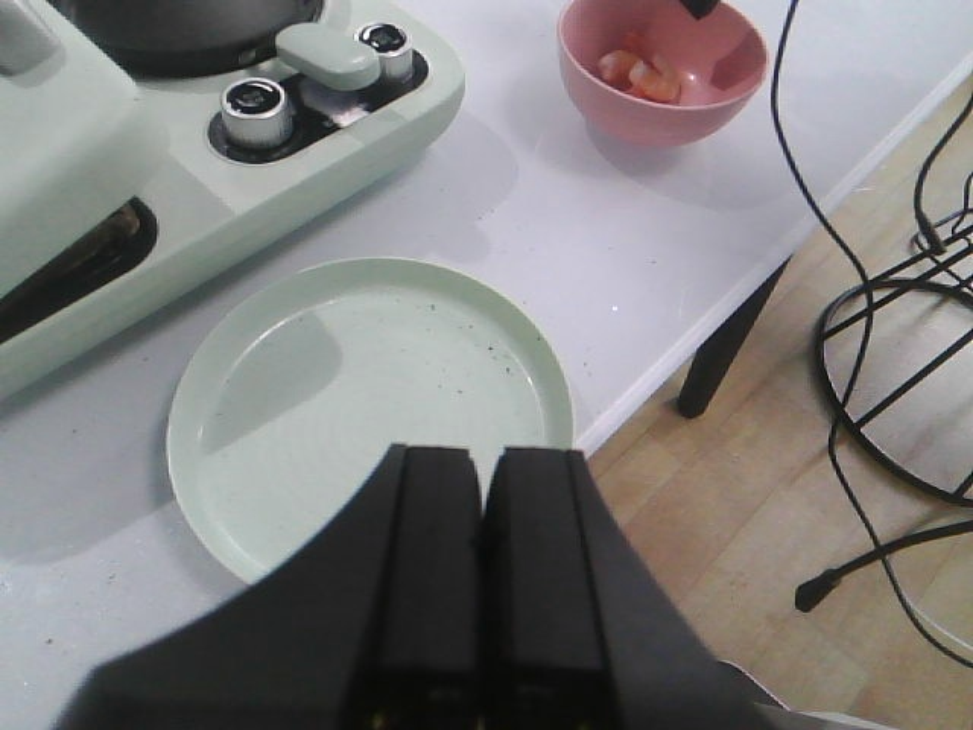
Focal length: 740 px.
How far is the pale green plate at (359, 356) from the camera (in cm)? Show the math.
True span ≈ 18.1 cm
Opposite edges: (169, 469), (533, 324)
Apparent span = √((533 − 169)² + (469 − 324)²) = 392 px
Depth = focal length × true span ÷ apparent span = 740 × 18.1 ÷ 392 = 34.2 cm
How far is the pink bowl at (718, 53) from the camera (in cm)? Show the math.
True span ≈ 12.7 cm
Opposite edges: (561, 73), (763, 73)
Apparent span = 763 − 561 = 202 px
Depth = focal length × true span ÷ apparent span = 740 × 12.7 ÷ 202 = 46.5 cm
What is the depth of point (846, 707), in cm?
103.5
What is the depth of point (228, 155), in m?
0.374
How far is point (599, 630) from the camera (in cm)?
7.4
